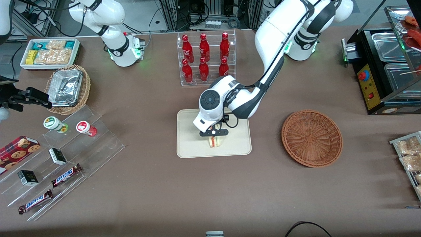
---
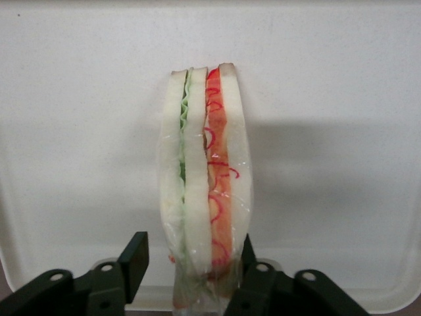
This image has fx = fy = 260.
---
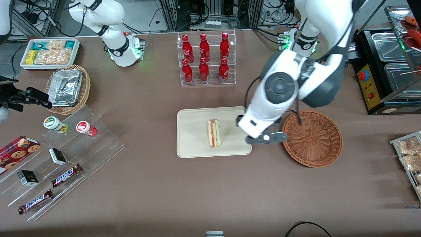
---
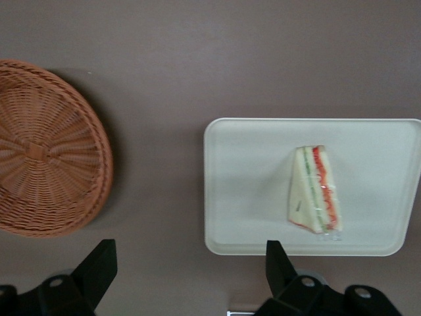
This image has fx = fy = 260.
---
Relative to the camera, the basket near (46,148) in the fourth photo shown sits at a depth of 17.5 inches.
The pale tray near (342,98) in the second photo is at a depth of 7.5 inches.
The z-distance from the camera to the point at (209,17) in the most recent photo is 15.3 inches.
